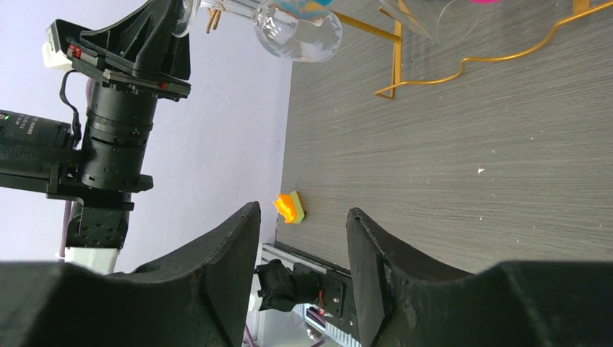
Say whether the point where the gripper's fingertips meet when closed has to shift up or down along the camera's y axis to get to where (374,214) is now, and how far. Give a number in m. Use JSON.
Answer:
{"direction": "down", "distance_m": 0.055}

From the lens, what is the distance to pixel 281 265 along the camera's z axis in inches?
25.30

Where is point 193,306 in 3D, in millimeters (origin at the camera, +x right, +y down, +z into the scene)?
(-23, 26, 62)

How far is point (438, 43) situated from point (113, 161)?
47.2cm

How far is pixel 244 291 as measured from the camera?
111 millimetres

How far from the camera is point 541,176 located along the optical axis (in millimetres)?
346

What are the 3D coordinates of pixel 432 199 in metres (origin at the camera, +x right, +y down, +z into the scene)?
(0.185, 0.037, 0.464)

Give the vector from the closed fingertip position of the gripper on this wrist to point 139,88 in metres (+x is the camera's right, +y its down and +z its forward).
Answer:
(-0.146, -0.093, 0.124)

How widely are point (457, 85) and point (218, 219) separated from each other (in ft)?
2.266

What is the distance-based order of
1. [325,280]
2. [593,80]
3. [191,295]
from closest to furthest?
[191,295] < [593,80] < [325,280]

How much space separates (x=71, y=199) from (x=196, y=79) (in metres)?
0.630

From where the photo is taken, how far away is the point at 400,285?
61 mm

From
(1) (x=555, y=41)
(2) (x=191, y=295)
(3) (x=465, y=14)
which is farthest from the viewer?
(3) (x=465, y=14)

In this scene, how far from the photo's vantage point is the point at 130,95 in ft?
0.953

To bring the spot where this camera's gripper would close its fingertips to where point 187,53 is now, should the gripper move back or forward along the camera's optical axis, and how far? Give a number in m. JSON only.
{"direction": "forward", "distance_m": 0.141}

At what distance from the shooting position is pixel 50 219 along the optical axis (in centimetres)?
68.3

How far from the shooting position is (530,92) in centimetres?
36.3

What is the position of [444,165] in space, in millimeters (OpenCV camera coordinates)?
(198, -13, 454)

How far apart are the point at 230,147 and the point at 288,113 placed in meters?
0.194

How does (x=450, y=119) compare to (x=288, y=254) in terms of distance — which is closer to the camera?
(x=450, y=119)

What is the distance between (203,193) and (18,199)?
0.386m

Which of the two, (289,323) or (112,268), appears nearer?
(112,268)

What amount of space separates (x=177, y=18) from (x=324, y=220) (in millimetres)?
518

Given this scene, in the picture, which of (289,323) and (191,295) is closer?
(191,295)

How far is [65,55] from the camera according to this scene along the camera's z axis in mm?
304

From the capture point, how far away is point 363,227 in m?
0.108

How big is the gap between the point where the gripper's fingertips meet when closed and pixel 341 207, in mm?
512
